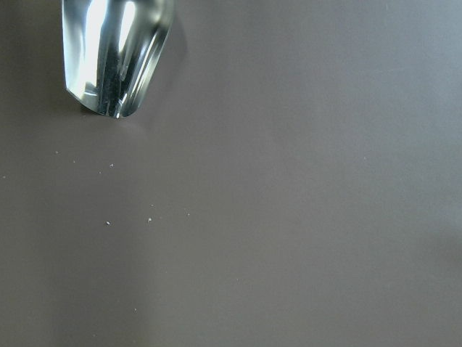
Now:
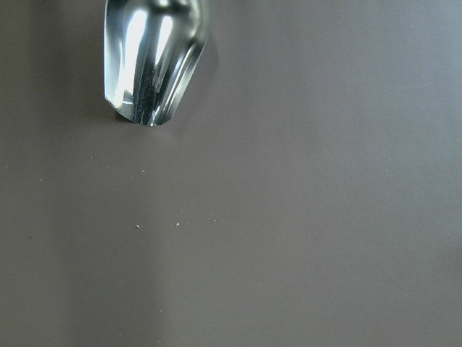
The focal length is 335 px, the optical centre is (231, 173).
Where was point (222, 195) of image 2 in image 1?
[195, 188]
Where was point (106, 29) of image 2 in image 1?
[64, 16]
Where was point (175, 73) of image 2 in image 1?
[140, 61]
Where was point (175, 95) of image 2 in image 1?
[141, 84]
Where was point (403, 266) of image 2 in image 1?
[383, 255]
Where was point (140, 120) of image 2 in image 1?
[106, 112]
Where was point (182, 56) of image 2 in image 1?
[147, 42]
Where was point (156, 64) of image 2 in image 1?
[120, 52]
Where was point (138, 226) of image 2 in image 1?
[108, 222]
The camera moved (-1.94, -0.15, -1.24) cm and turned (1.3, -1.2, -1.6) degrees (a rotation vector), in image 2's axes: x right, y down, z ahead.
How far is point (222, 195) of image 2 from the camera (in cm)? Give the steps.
In image 1: (195, 188)
Lens distortion: small
With the camera's turn undone = (195, 188) rotated by (-1.3, 1.2, 1.6) degrees = (202, 195)
Disparity in x = 202 - 222 = -20 px
Pixels from centre = 202 - 231 = -29 px
Depth = (focal length * move right - pixels from centre * move ahead) / disparity = (335 * (-1.94) - (-29) * (-1.24)) / (-20) = (-649.9 - 35.96) / (-20) = -685.86 / (-20) = 34.3 cm
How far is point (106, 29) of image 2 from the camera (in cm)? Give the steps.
In image 1: (64, 16)
Lens distortion: small
With the camera's turn undone = (64, 16) rotated by (-1.3, 1.2, 1.6) degrees = (79, 22)
Disparity in x = 79 - 106 = -27 px
Pixels from centre = 79 - 231 = -152 px
Depth = (focal length * move right - pixels from centre * move ahead) / disparity = (335 * (-1.94) - (-152) * (-1.24)) / (-27) = (-649.9 - 188.48) / (-27) = -838.38 / (-27) = 31.1 cm
